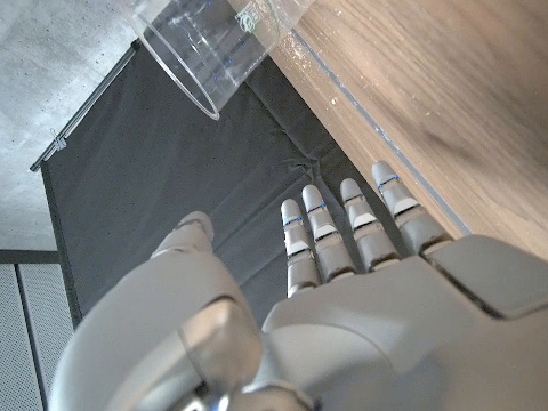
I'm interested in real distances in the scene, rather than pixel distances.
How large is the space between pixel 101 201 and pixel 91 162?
159mm

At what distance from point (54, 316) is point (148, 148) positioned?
1.206 m

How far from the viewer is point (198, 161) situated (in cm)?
72.8

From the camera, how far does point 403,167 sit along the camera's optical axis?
26.3 cm

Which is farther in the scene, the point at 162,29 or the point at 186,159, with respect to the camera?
the point at 186,159

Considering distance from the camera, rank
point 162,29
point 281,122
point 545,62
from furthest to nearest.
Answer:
point 281,122, point 162,29, point 545,62

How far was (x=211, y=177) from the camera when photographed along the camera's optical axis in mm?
695

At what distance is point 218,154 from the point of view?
70.1 centimetres

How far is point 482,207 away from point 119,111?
1070mm

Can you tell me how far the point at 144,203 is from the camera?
78.5 cm

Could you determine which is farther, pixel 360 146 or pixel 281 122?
pixel 281 122

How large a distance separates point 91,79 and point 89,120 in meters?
0.167

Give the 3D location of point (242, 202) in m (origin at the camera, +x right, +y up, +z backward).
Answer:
(-0.074, 0.006, -0.635)

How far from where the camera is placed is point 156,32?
0.608ft

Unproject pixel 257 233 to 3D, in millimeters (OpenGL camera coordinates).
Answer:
(-36, -61, -600)

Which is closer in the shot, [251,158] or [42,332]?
[251,158]

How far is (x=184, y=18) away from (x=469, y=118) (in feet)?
0.622

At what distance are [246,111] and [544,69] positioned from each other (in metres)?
0.666

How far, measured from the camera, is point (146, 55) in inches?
37.21

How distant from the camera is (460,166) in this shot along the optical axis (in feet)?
0.524

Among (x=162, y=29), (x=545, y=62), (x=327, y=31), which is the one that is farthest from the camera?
(x=327, y=31)

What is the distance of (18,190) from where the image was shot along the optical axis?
126.6 cm

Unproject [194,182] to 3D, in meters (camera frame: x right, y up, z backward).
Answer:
(-0.211, 0.058, -0.716)
